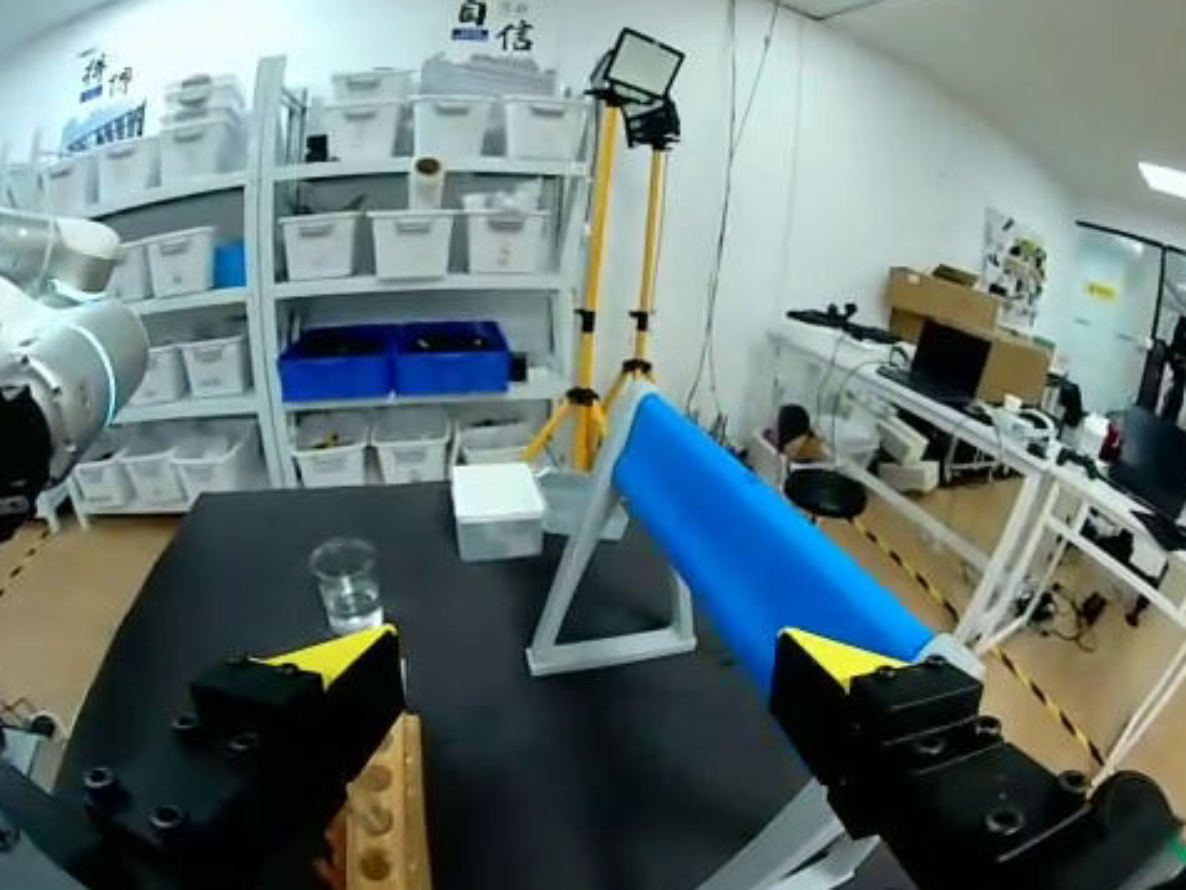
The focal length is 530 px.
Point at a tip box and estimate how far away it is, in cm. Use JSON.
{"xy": [499, 507], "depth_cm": 60.1}
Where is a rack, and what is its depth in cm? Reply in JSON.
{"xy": [384, 868], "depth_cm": 20.7}
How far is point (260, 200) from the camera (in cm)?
137.9
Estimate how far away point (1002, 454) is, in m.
1.265
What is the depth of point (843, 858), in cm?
23.7
